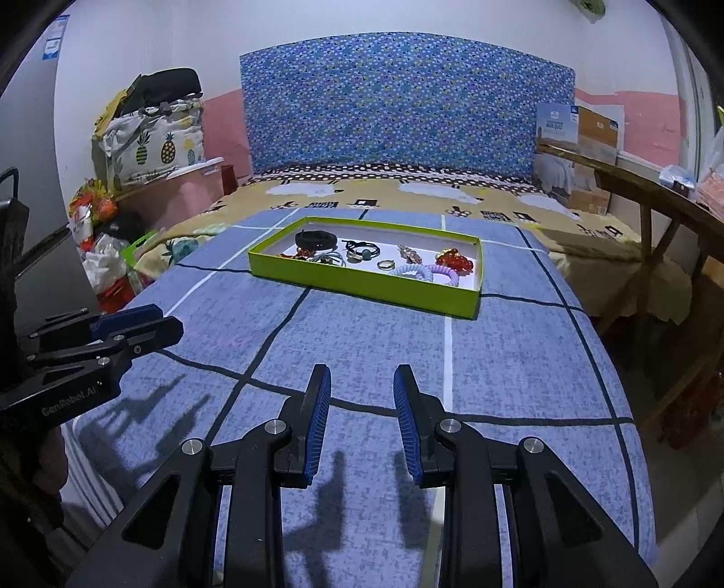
Can you tell me whether the spot at (192, 167) or the spot at (209, 265) is closer to the camera? -> spot at (209, 265)
Of the spot at (234, 404) and the spot at (364, 267), which is a longer way from the camera? -> spot at (364, 267)
Along the viewing direction, how far away is the spot at (234, 335)? Report lengths in cm. Leave out the unit. -> 25.0
Distance from camera to the spot at (296, 175): does it exceed 310 centimetres? -> no
what's the real distance the spot at (364, 267) to the spot at (234, 404)
Report lengths in cm. Leave out the unit. -> 22.8
please estimate depth for the spot at (546, 215)
Report lengths in cm. Leave out the unit. -> 83.1
